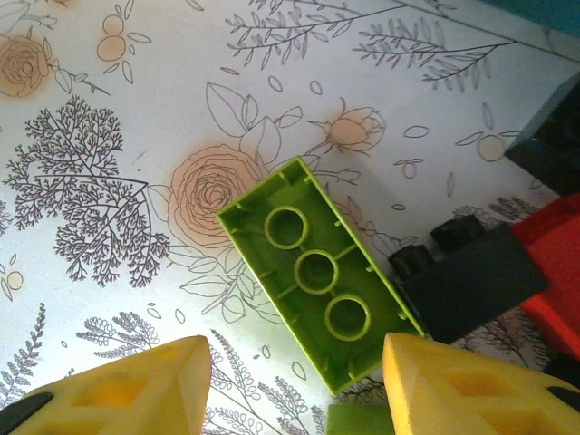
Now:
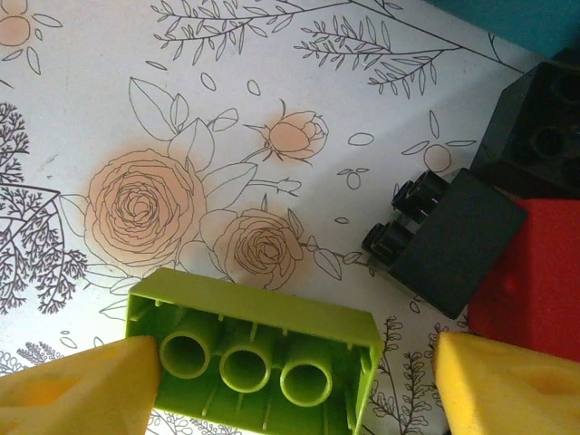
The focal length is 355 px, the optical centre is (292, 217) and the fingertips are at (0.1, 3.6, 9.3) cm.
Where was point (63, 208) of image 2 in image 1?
[150, 197]
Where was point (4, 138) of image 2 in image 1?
[103, 138]
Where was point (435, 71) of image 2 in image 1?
[489, 65]
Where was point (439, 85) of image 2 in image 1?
[493, 79]
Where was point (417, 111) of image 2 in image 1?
[471, 104]
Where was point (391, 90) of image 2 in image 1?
[446, 85]
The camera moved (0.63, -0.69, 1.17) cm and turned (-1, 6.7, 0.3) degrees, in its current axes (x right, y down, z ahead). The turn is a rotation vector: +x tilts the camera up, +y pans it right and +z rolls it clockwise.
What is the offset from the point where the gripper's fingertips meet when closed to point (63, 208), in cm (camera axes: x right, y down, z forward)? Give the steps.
In image 1: (150, 197)
Lens distortion: small
Corrected for the turn = (150, 197) rotated by (1, -6.7, -0.3) degrees = (99, 190)
Parallax in x = 99 − 63 = 36 px
Pixels from centre = 99 − 292 = -193 px
Depth = (focal length × move right − pixels from centre × move ahead) ÷ parallax = (355 × 0.63 − (-193) × 1.17) ÷ 36 = (223.65 − (-225.81)) ÷ 36 = 449.46 ÷ 36 = 12.5 cm
Right of the camera = (x − centre x) × depth ÷ focal length = (63 − 292) × 12.5 ÷ 355 = -8.1 cm
Down from the camera = (y − centre y) × depth ÷ focal length = (208 − 217) × 12.5 ÷ 355 = -0.3 cm
From the fingertips = (right, down, depth) − fingertips = (-8.1, -0.3, 12.5) − (0.1, 3.6, 9.3) = (-8.2, -3.9, 3.2) cm
If I closed now, would that point be between the fingertips? no
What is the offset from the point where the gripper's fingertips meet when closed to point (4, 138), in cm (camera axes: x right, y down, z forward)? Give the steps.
In image 1: (103, 138)
Lens distortion: small
Corrected for the turn = (103, 138) rotated by (1, -6.7, -0.3) degrees = (44, 127)
Parallax in x = 44 − 4 = 40 px
Pixels from centre = 44 − 292 = -248 px
Depth = (focal length × move right − pixels from centre × move ahead) ÷ parallax = (355 × 0.63 − (-248) × 1.17) ÷ 40 = (223.65 − (-290.16)) ÷ 40 = 513.81 ÷ 40 = 12.8 cm
Right of the camera ≈ -10.6 cm
Down from the camera ≈ -2.9 cm
From the fingertips = (right, down, depth) − fingertips = (-10.6, -2.9, 12.8) − (0.1, 3.6, 9.3) = (-10.7, -6.5, 3.5) cm
If I closed now, would that point be between the fingertips? no
